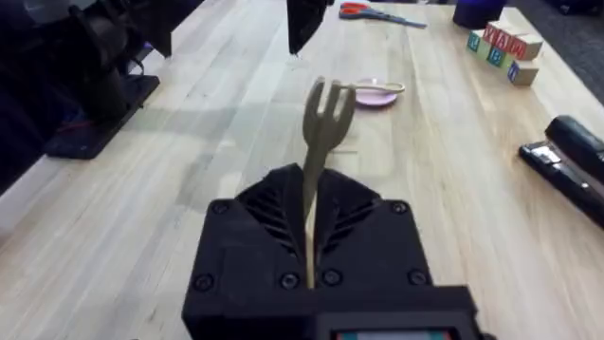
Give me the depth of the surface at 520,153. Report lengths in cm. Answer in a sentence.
I'd estimate 42.9 cm.
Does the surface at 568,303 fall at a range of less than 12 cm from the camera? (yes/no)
no
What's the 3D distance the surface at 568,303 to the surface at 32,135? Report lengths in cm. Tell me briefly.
roughly 144.2 cm
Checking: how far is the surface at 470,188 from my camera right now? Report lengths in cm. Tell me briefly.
Roughly 39.4 cm.
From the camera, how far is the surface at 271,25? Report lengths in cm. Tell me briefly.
77.2 cm.
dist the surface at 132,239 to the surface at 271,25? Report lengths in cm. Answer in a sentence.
They're about 58.3 cm apart.
